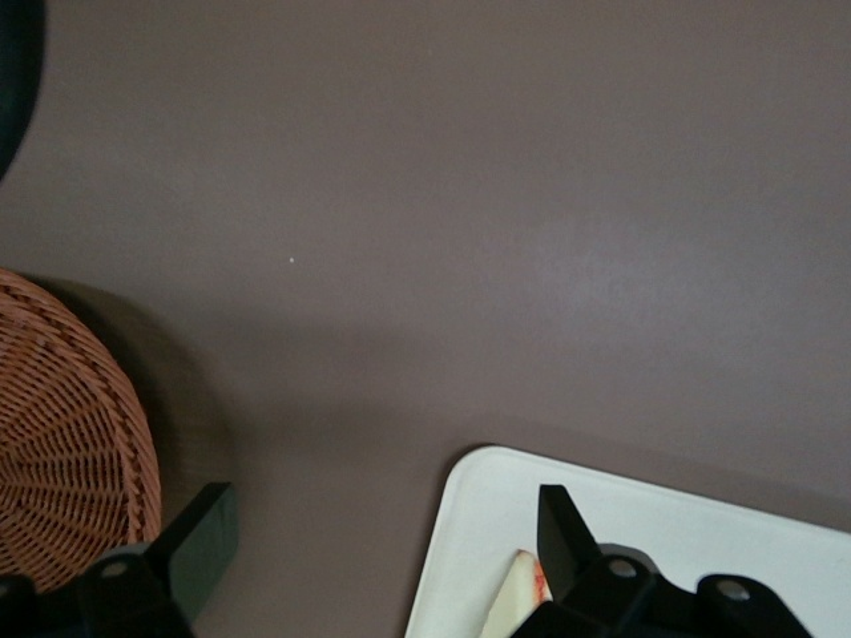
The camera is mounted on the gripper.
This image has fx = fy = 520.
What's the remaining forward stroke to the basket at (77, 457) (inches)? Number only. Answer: 6.6
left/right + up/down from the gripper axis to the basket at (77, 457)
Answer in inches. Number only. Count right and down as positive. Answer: -8.6, 2.5
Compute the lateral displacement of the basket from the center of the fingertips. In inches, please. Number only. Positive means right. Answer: -8.6
